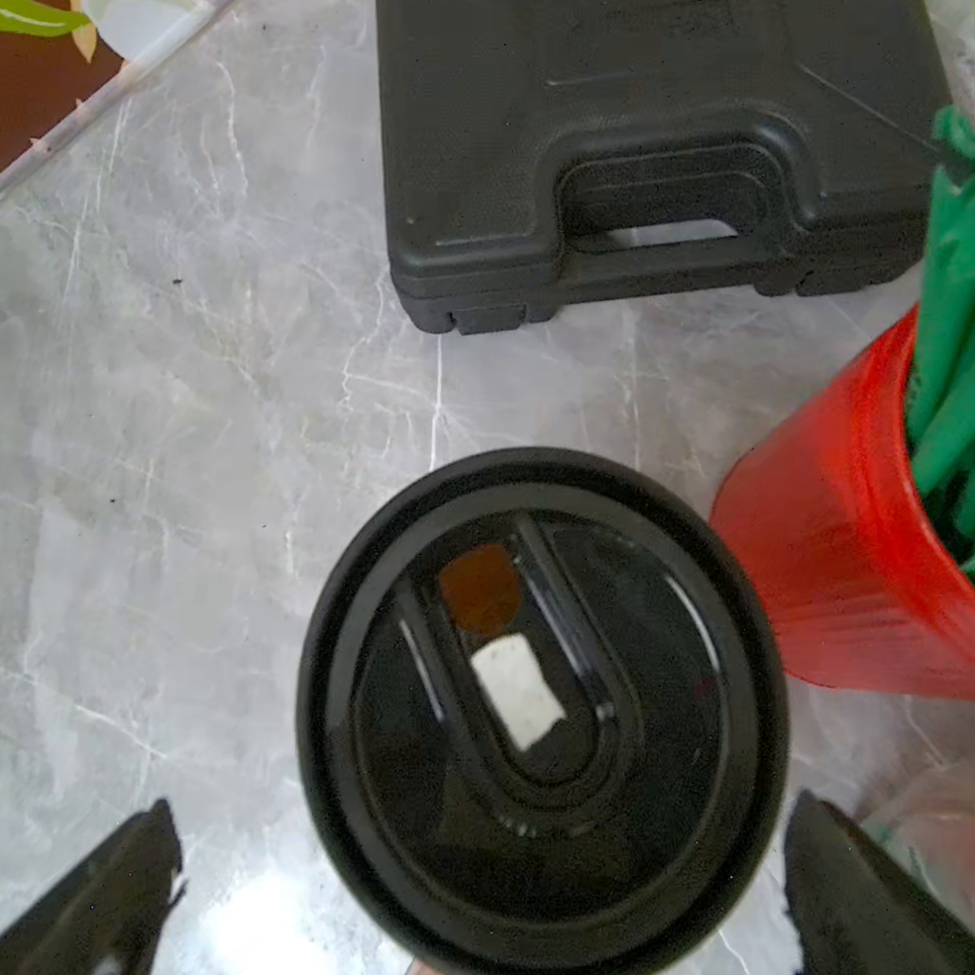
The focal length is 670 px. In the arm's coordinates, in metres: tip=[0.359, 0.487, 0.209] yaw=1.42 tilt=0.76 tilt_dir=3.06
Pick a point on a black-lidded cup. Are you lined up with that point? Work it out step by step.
Black-lidded cup: at (540, 700)
Spot straight below the gripper: (475, 833)
Gap right in the picture ≈ 0.010 m
Gap up in the picture ≈ 0.019 m
Picture right, in the arm's axes = (cos(yaw), sin(yaw)) = (cos(1.42), sin(1.42)) = (0.150, 0.989)
Picture up, in the arm's axes = (-sin(yaw), cos(yaw)) = (-0.989, 0.150)
Move = gap right × picture right + gap up × picture up = 0.010 × (0.150, 0.989) + 0.019 × (-0.989, 0.150) = (-0.017, 0.013) m
Goal = tip + move = (0.359, 0.487) + (-0.017, 0.013) = (0.342, 0.500) m
Length of the move = √((-0.017)² + 0.013²) = 0.021 m
Lined up (within 0.02 m)? 0.021 ≥ 0.02, so no
